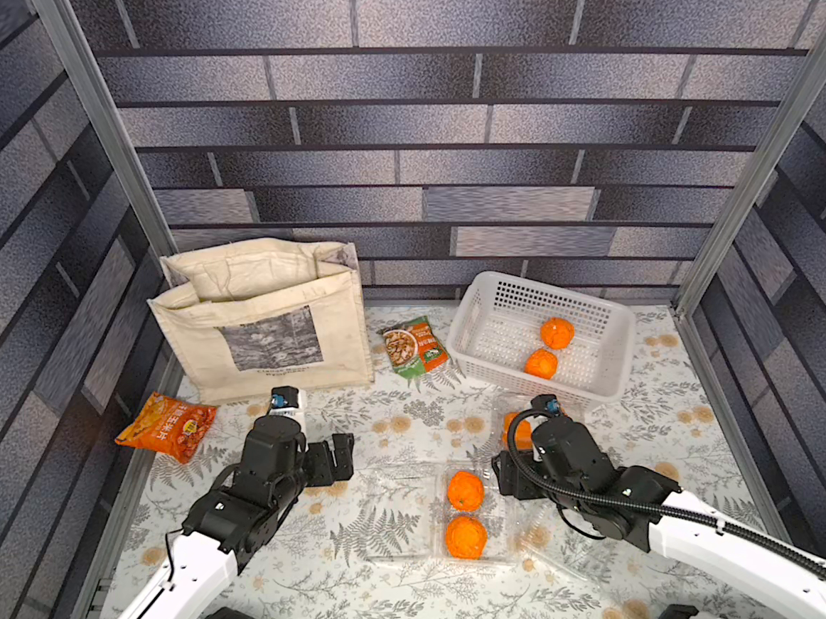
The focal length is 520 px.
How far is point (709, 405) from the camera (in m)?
1.058
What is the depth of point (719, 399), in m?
1.123
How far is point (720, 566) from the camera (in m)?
0.505
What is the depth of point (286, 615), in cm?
80.9
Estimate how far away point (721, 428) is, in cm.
103.0
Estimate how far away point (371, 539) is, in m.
0.883
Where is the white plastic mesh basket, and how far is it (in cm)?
(595, 367), 111.5 cm
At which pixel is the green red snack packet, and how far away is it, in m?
(419, 356), 1.126 m
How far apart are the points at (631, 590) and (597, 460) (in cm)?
35.2
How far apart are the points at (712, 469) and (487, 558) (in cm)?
46.8
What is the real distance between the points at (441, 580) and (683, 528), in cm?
43.4
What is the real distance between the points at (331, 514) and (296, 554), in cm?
8.8
